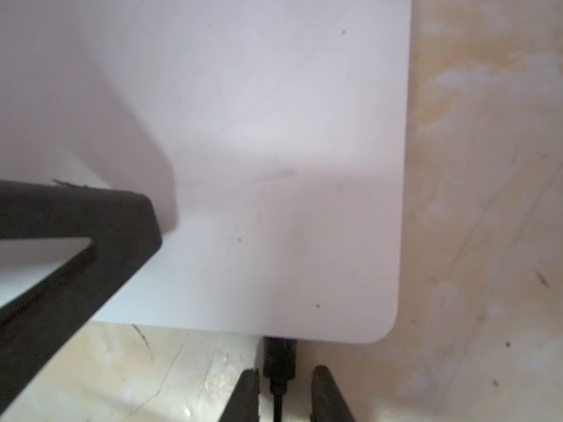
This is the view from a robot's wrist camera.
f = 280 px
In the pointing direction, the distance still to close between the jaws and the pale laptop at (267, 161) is 19mm.
